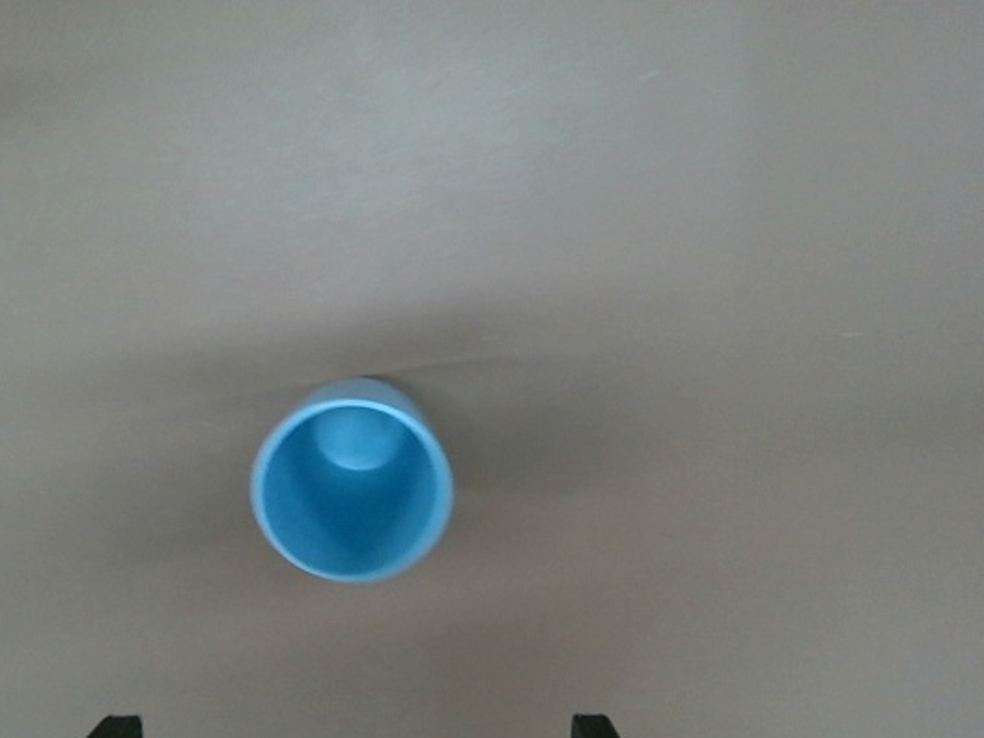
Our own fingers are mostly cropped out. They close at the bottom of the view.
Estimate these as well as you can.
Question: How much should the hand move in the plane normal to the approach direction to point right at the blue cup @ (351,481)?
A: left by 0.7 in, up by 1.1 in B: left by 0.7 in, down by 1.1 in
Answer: A

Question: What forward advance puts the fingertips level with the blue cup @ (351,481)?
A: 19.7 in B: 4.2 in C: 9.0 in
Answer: C

